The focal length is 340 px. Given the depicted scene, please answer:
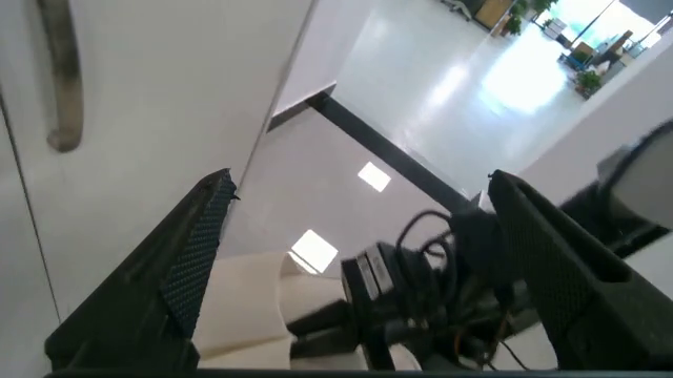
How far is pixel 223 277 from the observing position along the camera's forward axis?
316 mm

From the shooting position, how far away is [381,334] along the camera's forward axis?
11.63 inches

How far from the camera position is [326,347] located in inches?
11.63

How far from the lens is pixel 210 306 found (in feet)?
0.971

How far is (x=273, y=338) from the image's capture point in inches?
11.46

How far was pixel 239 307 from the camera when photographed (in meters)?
0.299

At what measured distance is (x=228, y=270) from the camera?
323mm

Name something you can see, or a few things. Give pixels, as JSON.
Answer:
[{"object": "handle", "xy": [63, 72]}]
